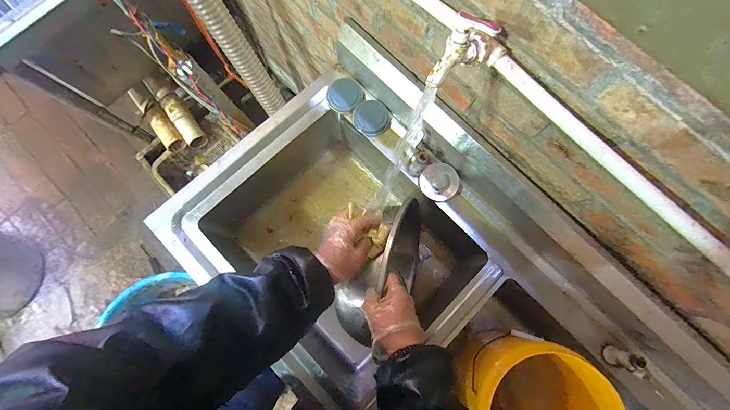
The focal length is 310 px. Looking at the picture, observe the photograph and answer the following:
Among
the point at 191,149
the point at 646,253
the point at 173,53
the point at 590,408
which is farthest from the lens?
the point at 191,149

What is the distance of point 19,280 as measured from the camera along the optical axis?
137.7 cm

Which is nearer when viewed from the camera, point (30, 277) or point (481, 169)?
point (481, 169)

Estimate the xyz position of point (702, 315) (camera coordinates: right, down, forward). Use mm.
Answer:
(550, 180, 502)

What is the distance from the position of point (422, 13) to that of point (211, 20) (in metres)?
0.536

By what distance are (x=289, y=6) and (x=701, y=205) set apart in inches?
37.32

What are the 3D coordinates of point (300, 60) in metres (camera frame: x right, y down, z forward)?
(-0.224, -0.501, 1.064)

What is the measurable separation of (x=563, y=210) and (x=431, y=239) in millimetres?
333

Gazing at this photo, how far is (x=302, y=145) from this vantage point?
765mm

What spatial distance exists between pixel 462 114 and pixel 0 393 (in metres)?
0.662

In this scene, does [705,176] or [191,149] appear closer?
[705,176]

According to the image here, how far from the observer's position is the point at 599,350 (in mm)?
635

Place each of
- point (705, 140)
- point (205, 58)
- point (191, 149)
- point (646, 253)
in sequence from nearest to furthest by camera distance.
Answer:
point (705, 140) < point (646, 253) < point (205, 58) < point (191, 149)

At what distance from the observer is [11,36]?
76.1 cm

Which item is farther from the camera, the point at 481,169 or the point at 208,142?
the point at 208,142

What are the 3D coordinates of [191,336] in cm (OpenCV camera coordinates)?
(-18.4, 14.0, 32.6)

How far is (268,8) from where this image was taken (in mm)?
956

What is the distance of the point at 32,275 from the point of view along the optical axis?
1421 millimetres

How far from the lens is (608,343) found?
629 mm

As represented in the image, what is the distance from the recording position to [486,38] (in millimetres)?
402

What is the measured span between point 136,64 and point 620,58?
143.9 centimetres

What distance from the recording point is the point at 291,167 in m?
0.809

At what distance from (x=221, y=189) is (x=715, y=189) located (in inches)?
31.27
